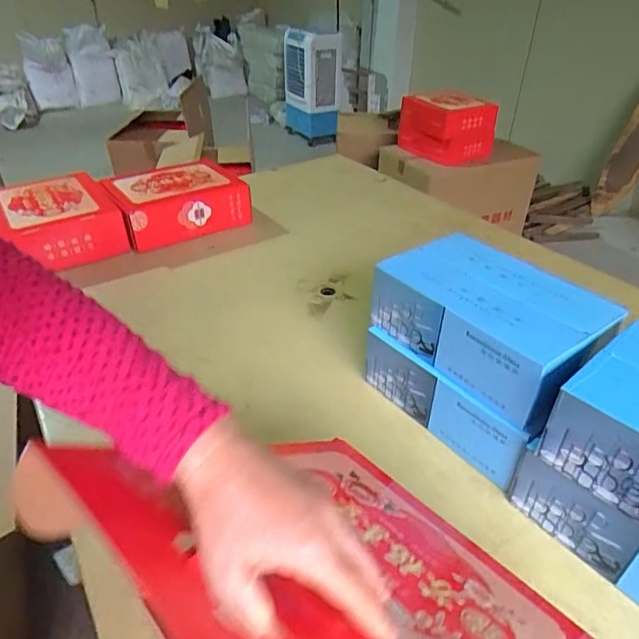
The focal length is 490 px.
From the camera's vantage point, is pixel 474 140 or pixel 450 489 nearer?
pixel 450 489

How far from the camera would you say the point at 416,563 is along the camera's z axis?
1.354 feet

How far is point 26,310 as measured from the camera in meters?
0.328

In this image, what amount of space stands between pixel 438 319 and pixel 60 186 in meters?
1.044

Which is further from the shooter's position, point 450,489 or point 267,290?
point 267,290

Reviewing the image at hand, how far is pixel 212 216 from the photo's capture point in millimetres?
1277

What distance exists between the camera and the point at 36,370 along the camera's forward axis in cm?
32.2

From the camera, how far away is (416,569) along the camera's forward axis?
1.328 feet

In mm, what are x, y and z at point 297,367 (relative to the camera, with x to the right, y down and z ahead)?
(-41, 91, 926)

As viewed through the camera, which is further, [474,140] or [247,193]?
[474,140]

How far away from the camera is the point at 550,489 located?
1.970ft

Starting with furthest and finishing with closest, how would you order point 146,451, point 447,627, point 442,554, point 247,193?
1. point 247,193
2. point 442,554
3. point 447,627
4. point 146,451

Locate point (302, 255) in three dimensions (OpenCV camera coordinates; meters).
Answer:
(-0.042, -0.161, 1.233)

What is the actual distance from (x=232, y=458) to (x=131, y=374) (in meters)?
0.084

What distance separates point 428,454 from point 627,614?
28.7cm

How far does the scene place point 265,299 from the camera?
109.0cm

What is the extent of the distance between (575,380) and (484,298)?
17.3cm

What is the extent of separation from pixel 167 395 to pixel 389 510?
0.282m

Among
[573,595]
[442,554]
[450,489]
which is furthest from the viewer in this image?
[450,489]

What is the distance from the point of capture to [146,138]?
2.255 metres

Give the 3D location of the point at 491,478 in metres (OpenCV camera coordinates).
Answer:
(0.243, 0.224, 0.690)

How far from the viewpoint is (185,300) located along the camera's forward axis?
1.125 metres

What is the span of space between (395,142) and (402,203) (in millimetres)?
923
